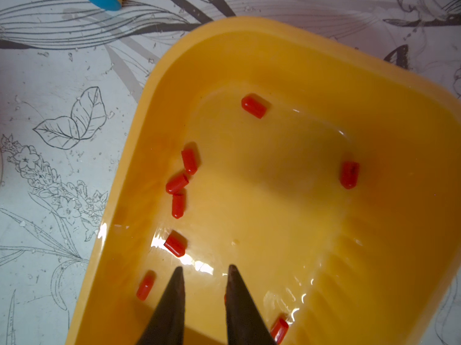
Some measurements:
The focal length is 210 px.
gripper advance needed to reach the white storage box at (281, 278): no white storage box in view
